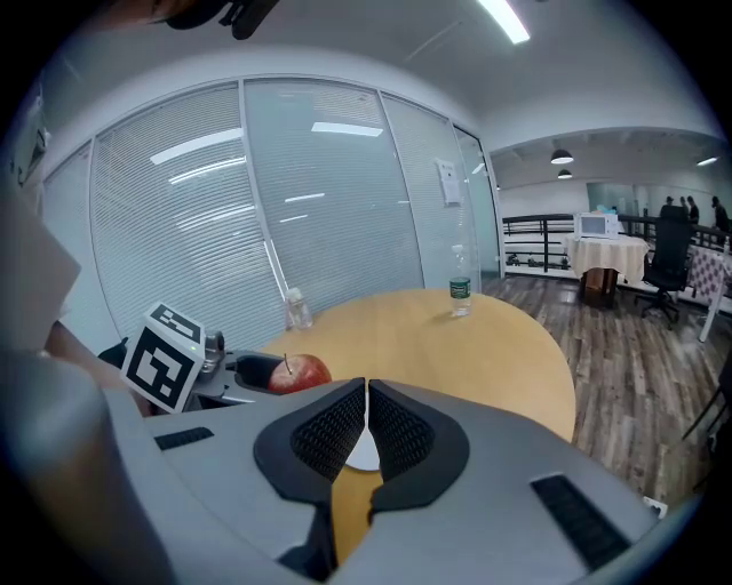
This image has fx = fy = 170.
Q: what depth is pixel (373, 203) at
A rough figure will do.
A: 110 centimeters
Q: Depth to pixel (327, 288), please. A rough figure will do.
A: 104 centimeters
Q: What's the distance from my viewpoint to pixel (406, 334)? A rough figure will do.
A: 52 centimeters
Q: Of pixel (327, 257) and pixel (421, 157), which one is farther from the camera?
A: Pixel (421, 157)
